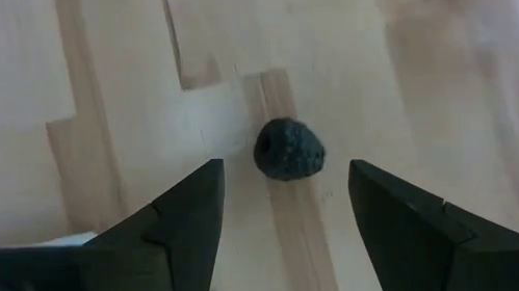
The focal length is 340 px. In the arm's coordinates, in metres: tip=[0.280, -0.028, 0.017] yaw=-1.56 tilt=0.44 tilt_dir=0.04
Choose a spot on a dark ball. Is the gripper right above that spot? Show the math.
Dark ball: pixel (289, 148)
Going straight down, the gripper lands at: (294, 171)
Gap right in the picture ≈ -0.001 m
Gap up in the picture ≈ 0.009 m
Picture right, in the arm's axes = (cos(yaw), sin(yaw)) = (cos(-1.56), sin(-1.56)) = (0.011, -1.000)
Picture up, in the arm's axes = (-sin(yaw), cos(yaw)) = (1.000, 0.011)
Move = gap right * picture right + gap up * picture up = -0.001 * (0.011, -1.000) + 0.009 * (1.000, 0.011) = (0.009, 0.001) m
New position = tip + move = (0.280, -0.028) + (0.009, 0.001) = (0.289, -0.027) m
Length of the move = sqrt(0.009^2 + 0.001^2) = 0.009 m
Lined up (within 0.02 m)? 0.009 < 0.02, so yes
